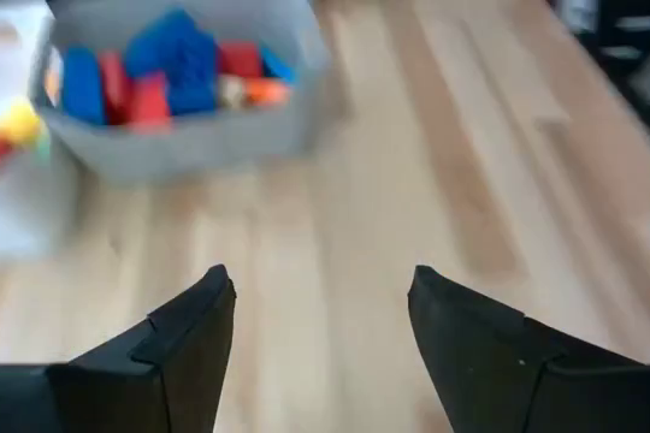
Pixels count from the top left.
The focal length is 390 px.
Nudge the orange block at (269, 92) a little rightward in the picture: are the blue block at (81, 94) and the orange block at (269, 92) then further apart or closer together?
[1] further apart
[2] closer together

1

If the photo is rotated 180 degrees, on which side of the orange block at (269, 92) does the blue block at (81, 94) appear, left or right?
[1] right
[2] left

1

